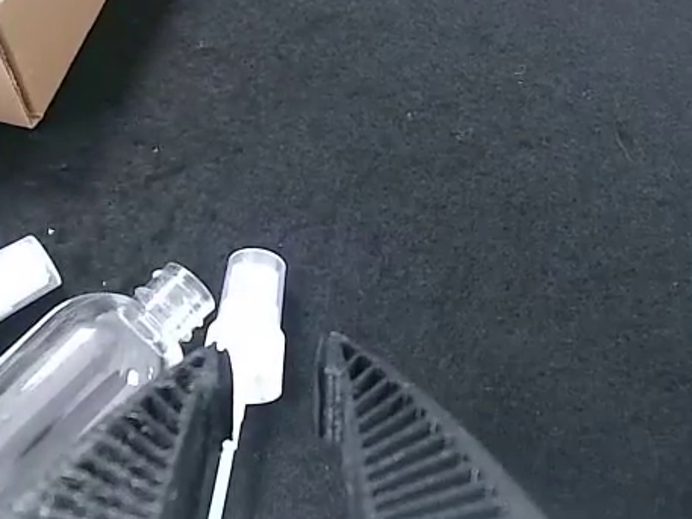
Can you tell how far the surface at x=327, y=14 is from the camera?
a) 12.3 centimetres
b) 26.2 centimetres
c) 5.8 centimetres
b
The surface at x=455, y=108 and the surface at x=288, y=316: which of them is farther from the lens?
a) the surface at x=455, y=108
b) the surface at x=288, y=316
a
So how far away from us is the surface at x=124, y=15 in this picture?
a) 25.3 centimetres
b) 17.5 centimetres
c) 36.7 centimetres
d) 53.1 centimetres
a
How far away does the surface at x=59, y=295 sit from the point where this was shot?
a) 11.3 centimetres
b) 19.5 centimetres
b
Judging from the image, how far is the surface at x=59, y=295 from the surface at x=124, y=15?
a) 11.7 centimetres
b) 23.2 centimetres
a
